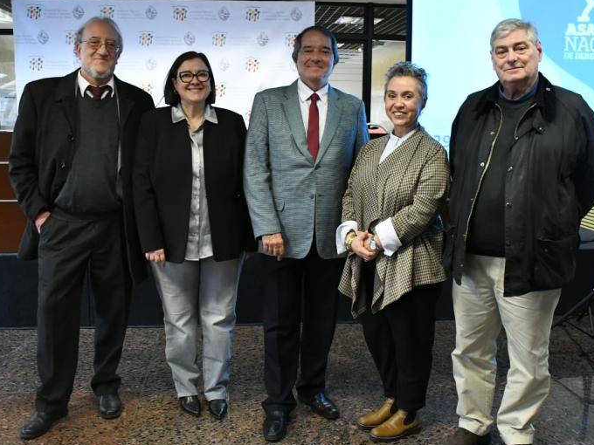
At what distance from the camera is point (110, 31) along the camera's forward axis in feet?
8.24

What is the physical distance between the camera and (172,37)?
20.5ft

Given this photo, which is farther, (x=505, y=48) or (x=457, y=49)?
(x=457, y=49)

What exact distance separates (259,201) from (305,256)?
0.94 feet

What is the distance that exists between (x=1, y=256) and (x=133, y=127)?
1.83m

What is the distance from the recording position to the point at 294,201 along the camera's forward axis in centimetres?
242

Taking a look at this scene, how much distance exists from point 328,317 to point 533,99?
1163 mm

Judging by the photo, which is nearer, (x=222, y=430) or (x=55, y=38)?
(x=222, y=430)

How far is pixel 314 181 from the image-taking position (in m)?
2.42

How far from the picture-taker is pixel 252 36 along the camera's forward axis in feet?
20.4

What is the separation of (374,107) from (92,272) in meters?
4.83

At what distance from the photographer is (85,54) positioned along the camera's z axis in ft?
8.19

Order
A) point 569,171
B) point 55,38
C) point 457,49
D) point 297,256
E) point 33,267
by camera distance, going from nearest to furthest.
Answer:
point 569,171, point 297,256, point 457,49, point 33,267, point 55,38

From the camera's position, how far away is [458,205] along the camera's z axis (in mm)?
2188

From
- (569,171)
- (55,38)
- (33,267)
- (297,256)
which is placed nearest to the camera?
(569,171)

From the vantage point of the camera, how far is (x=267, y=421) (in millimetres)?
2526

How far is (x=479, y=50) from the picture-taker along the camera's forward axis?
126 inches

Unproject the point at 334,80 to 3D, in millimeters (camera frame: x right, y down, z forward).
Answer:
(423, -1611, 6969)

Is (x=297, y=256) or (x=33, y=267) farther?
(x=33, y=267)

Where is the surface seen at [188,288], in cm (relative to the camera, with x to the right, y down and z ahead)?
(-46, 28, 262)

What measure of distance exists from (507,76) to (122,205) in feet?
5.15

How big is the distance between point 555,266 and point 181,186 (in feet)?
4.67

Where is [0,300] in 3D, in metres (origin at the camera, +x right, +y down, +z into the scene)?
(-1.86, 0.49, 3.86)
